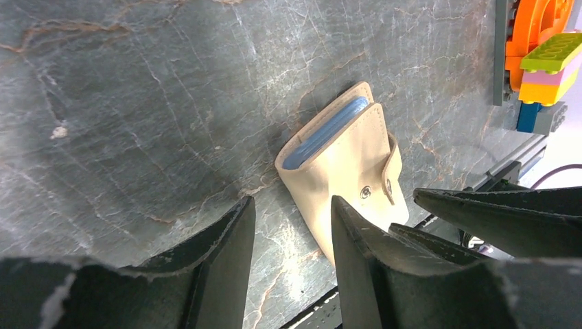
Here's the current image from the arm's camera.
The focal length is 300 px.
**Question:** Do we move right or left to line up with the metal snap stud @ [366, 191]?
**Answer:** right

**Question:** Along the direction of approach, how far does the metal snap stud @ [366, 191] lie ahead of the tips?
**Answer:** approximately 2.4 centimeters

